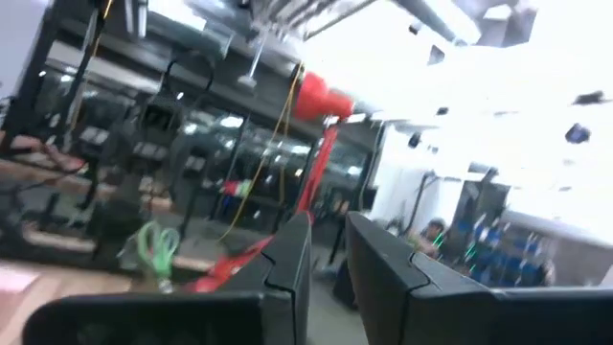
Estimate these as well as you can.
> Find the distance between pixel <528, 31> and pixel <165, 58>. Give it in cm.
Looks like 426.0 cm.
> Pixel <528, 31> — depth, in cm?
Estimated at 218.2 cm.
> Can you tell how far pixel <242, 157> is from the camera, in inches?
Close to 189.2 in.
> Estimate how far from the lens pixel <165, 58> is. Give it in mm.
Its depth is about 4414 mm.
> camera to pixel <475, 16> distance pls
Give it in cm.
234.9 cm from the camera.
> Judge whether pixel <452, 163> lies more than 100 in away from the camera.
Yes.
